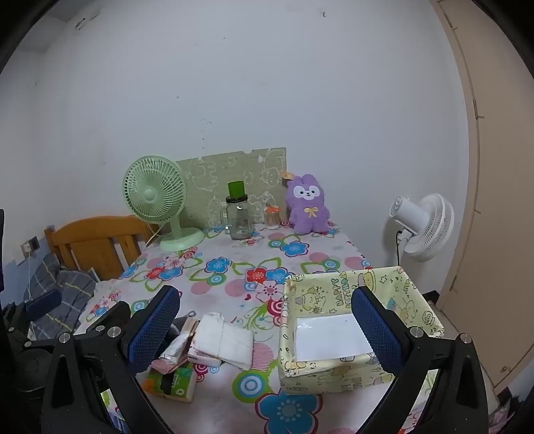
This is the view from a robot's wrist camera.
Q: Please work out how wide the purple plush bunny near [304, 196] is. Roughly is fine.
A: 12 centimetres.
Q: How far back from the lens is the yellow cartoon-print box near [327, 292]? Roughly is fine.
A: 30 centimetres.
